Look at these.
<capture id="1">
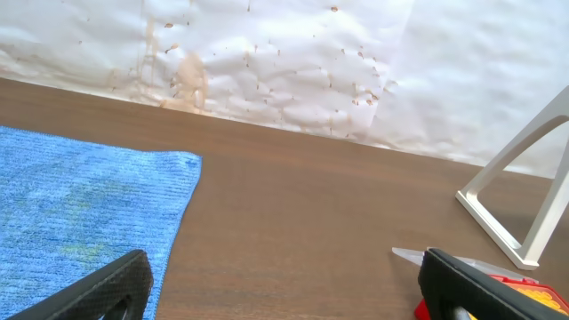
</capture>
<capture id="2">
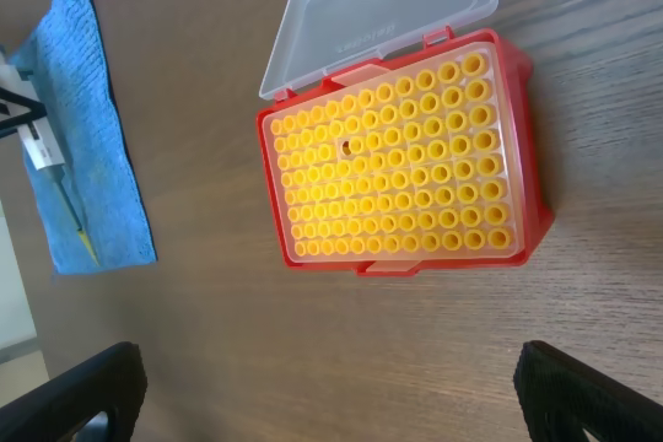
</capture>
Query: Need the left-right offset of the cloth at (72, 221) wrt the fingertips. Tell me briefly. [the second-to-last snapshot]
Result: That's 9 inches to the left.
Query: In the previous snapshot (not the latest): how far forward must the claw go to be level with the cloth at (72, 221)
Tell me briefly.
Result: The cloth at (72, 221) is 6 inches ahead.
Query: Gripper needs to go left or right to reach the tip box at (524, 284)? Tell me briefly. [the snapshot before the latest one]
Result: I'm going with right.
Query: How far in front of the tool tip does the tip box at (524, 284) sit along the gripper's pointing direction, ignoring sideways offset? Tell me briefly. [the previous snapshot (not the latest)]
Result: Around 5 inches forward.
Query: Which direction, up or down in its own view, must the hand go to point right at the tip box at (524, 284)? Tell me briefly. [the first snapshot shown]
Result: In the picture, down.
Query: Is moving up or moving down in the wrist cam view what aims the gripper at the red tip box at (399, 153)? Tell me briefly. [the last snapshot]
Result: Up in the wrist-cam view.
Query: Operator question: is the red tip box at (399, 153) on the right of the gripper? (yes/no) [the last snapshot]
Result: yes
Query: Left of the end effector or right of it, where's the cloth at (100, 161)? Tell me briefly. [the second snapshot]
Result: Left, judging by the image.
